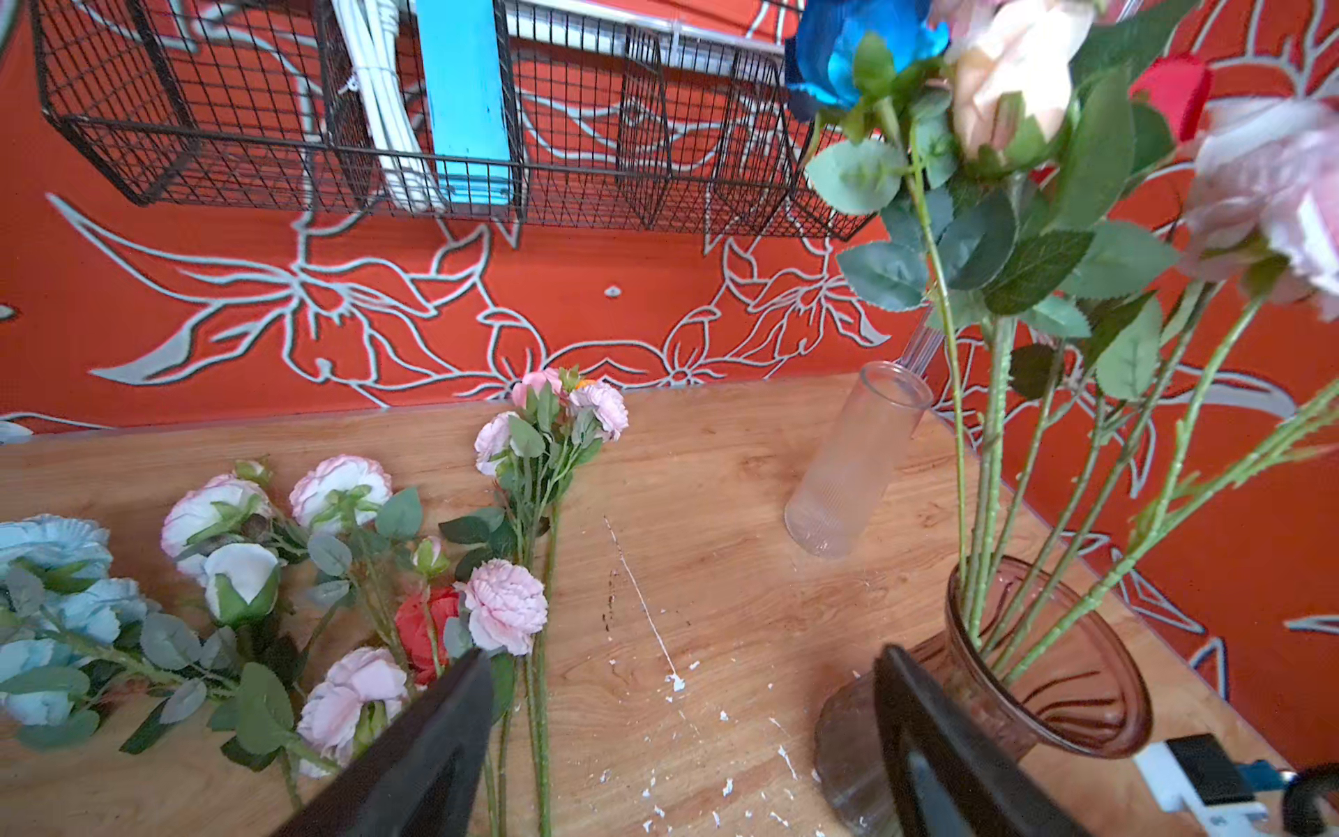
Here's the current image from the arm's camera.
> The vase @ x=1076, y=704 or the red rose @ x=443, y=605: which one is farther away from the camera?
That would be the red rose.
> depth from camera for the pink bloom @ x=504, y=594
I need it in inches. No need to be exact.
Roughly 14 in from the viewpoint.
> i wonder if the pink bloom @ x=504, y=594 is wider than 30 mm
Yep.
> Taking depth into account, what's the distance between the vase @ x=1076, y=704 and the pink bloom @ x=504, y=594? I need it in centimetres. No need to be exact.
approx 36 cm
